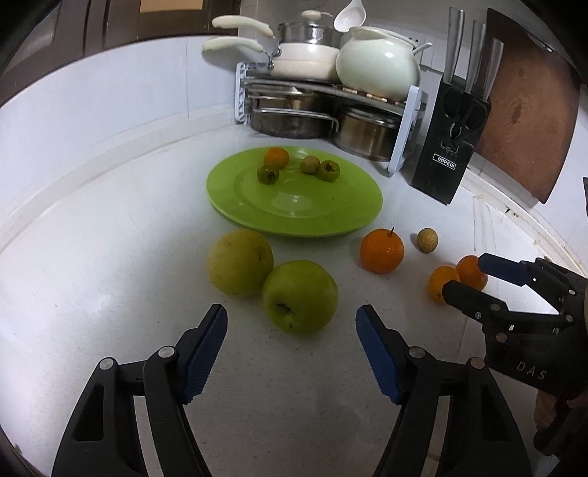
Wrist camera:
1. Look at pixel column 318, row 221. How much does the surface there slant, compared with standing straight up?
72 deg
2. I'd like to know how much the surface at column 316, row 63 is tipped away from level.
74 deg
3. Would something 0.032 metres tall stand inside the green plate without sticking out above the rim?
No
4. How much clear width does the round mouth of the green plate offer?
0.199 metres
